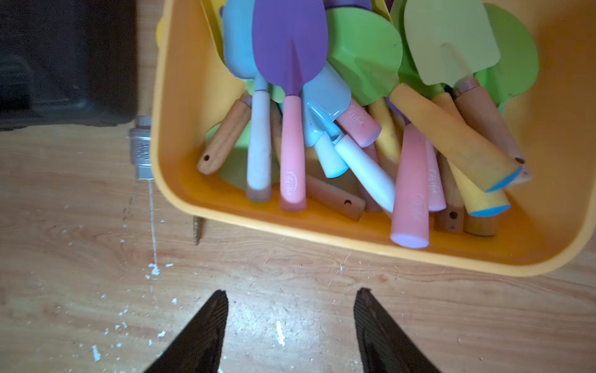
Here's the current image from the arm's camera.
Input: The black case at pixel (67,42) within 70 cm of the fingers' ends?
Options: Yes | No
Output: Yes
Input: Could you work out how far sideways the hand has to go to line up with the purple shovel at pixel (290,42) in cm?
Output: left 0.3 cm
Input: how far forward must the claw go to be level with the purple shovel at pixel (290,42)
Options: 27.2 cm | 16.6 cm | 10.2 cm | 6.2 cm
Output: 16.6 cm
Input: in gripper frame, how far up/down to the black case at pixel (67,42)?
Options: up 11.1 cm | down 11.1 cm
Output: up 11.1 cm
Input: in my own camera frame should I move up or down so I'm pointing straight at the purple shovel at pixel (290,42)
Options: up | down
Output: up
